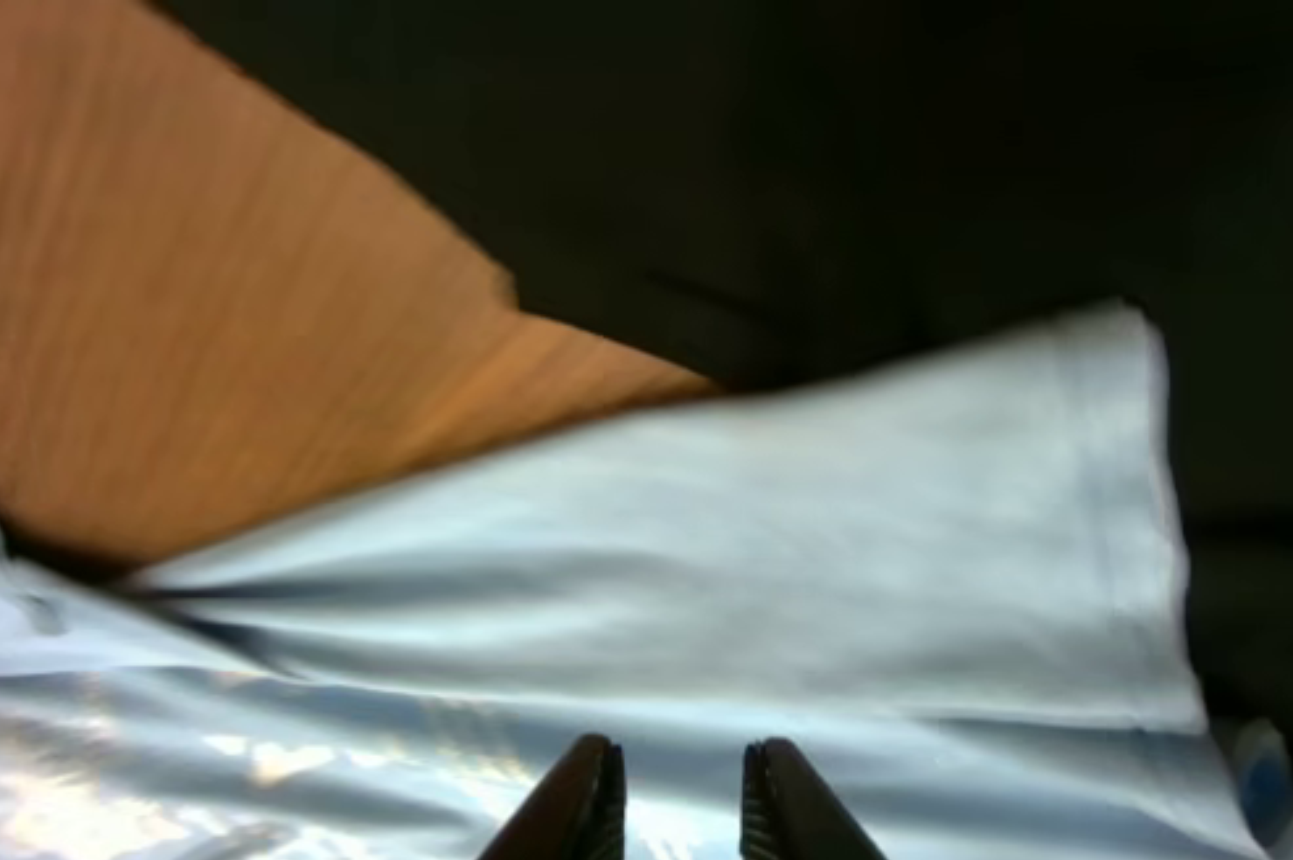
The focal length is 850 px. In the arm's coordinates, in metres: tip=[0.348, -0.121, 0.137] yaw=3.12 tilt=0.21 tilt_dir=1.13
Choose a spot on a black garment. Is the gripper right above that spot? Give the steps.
Black garment: at (777, 184)
Where the gripper would land: (733, 283)
Error right in the picture ~ 0.010 m
Error up in the picture ~ 0.023 m
Picture right, in the arm's axes = (cos(yaw), sin(yaw)) = (cos(3.12), sin(3.12)) = (-1.000, 0.022)
Picture up, in the arm's axes = (-sin(yaw), cos(yaw)) = (-0.022, -1.000)
Move = error right * picture right + error up * picture up = 0.010 * (-1.000, 0.022) + 0.023 * (-0.022, -1.000) = (-0.011, -0.023) m
Target = tip + move = (0.348, -0.121) + (-0.011, -0.023) = (0.337, -0.144) m
Length of the move = sqrt((-0.011)**2 + (-0.023)**2) = 0.025 m
Lined up (within 0.02 m)? 0.025 >= 0.02, so no
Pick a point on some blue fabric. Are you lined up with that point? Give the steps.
Blue fabric: at (853, 567)
Where the gripper would land: (733, 283)
Error right in the picture ~ 0.038 m
Error up in the picture ~ -0.079 m
Picture right, in the arm's axes = (cos(yaw), sin(yaw)) = (cos(3.12), sin(3.12)) = (-1.000, 0.022)
Picture up, in the arm's axes = (-sin(yaw), cos(yaw)) = (-0.022, -1.000)
Move = error right * picture right + error up * picture up = 0.038 * (-1.000, 0.022) + (-0.079) * (-0.022, -1.000) = (-0.036, 0.080) m
Target = tip + move = (0.348, -0.121) + (-0.036, 0.080) = (0.312, -0.041) m
Length of the move = sqrt((-0.036)**2 + 0.080**2) = 0.088 m
Lined up (within 0.02 m)? 0.088 >= 0.02, so no
